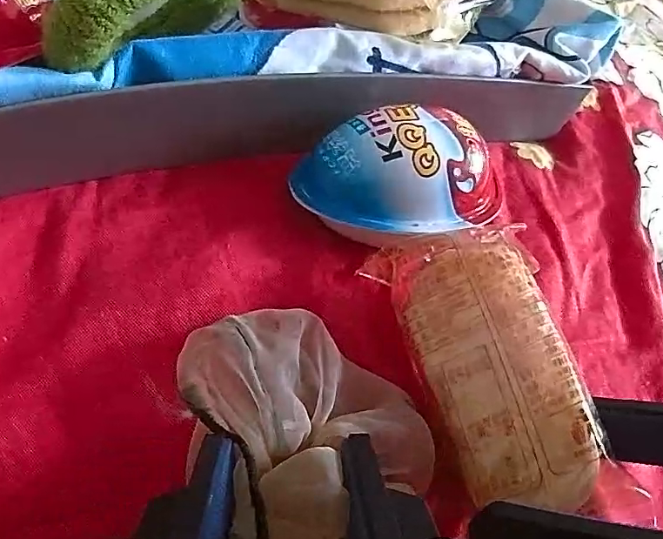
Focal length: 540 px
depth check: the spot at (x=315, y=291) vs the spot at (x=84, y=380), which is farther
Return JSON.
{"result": "spot at (x=315, y=291)"}
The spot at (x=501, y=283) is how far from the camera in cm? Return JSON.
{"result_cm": 12.5}
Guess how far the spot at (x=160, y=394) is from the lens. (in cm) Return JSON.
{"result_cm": 12.1}
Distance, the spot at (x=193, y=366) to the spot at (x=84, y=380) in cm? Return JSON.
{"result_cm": 2.8}
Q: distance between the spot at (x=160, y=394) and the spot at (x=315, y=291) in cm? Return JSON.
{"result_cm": 5.0}
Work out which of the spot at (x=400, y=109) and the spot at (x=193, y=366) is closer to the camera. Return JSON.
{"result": "spot at (x=193, y=366)"}
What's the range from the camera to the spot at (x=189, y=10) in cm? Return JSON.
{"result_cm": 13.3}
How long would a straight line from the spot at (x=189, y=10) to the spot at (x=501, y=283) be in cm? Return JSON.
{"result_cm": 11.0}
